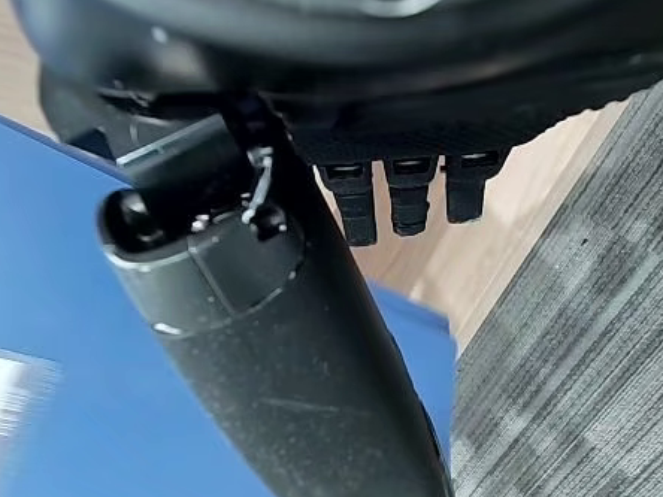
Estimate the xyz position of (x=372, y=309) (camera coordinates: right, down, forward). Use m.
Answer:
(0.007, 0.010, 0.076)

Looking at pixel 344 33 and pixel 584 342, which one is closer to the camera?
pixel 344 33

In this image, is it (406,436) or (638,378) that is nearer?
(406,436)

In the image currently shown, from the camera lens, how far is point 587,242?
599mm

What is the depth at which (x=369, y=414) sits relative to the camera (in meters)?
0.074

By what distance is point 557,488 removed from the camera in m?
0.616

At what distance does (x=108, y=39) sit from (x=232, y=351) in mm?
40

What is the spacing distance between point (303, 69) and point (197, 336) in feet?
0.120

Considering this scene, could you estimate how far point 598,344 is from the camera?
1.931ft

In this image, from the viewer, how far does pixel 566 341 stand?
2.009 ft

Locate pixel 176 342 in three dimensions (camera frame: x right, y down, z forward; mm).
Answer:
(-21, 13, 62)

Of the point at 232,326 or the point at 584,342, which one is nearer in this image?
the point at 232,326

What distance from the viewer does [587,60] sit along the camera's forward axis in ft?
0.162

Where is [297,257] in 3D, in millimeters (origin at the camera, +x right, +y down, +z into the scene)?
(-5, 1, 63)

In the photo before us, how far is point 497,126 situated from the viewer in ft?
0.208

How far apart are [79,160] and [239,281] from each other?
0.143 meters

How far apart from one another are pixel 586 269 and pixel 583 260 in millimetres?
13

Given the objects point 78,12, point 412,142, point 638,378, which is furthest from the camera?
point 638,378

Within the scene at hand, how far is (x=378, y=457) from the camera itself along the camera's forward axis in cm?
7.7

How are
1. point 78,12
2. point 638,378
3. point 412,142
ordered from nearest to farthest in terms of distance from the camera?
point 78,12
point 412,142
point 638,378

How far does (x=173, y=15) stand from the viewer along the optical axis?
46 millimetres

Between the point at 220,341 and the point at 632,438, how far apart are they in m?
0.686

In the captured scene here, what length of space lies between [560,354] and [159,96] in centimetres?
67.9
